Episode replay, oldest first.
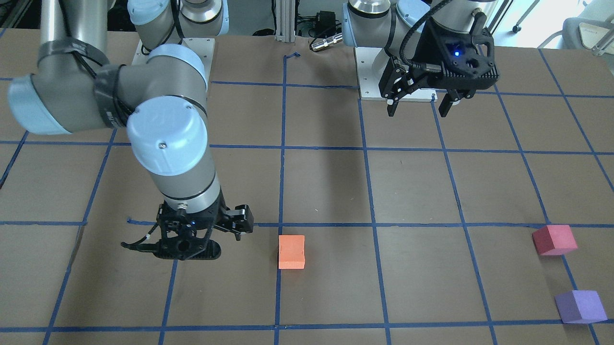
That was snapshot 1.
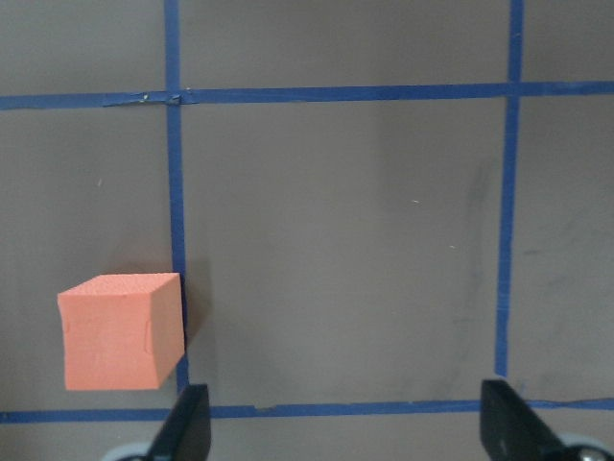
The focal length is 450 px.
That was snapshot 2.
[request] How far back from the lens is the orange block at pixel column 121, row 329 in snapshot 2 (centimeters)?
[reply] 27.4 cm
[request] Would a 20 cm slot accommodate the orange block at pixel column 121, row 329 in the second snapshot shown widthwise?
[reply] yep
